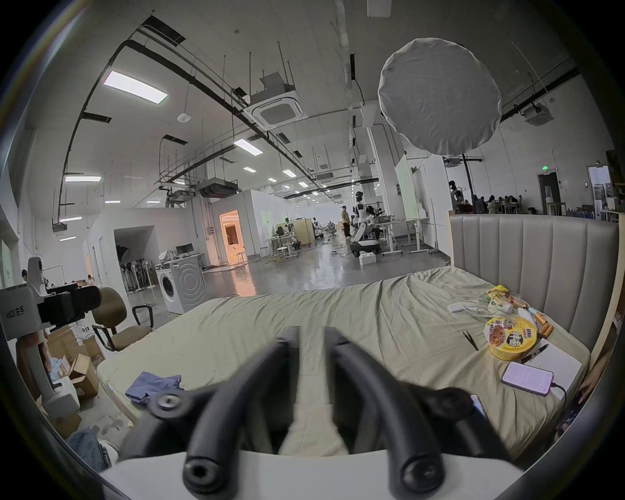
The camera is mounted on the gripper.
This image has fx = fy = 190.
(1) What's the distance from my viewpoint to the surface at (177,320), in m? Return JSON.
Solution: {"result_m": 1.01}
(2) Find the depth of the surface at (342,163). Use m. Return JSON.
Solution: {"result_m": 7.49}
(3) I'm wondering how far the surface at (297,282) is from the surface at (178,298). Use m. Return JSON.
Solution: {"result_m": 2.07}
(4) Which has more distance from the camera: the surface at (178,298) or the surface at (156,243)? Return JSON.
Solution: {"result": "surface at (156,243)"}
